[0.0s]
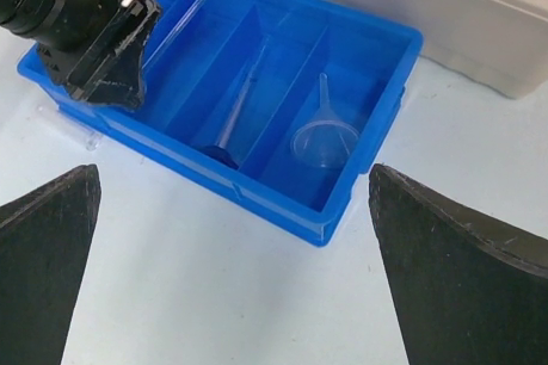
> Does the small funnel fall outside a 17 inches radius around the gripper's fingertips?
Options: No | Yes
No
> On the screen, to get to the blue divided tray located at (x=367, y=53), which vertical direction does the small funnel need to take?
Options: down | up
up
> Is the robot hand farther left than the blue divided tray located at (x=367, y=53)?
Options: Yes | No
Yes
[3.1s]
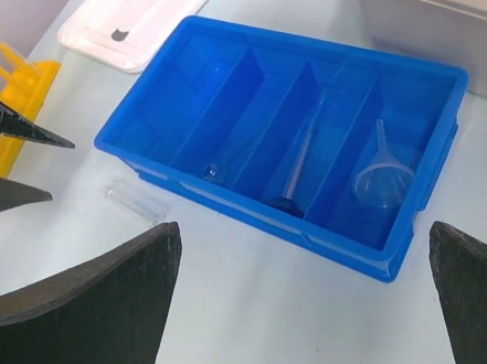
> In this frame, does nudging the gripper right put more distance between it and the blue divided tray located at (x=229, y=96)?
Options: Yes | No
Yes
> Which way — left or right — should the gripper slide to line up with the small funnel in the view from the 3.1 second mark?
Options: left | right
right
